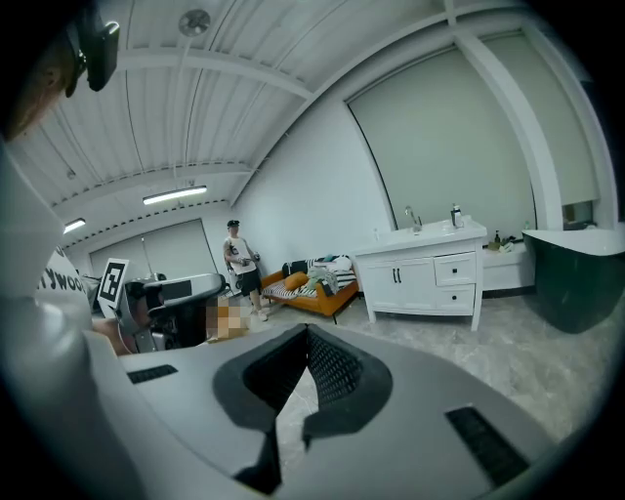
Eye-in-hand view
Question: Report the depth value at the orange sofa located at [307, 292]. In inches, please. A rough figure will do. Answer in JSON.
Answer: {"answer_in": 70}

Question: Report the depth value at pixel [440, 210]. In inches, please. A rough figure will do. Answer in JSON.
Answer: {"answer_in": 47}

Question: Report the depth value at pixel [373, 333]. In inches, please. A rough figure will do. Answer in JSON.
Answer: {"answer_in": 48}

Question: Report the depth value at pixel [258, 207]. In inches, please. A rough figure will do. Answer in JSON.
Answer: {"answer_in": 125}

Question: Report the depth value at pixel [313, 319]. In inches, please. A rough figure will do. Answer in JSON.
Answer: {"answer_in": 71}

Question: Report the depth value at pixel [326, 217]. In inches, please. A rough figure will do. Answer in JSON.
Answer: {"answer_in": 79}

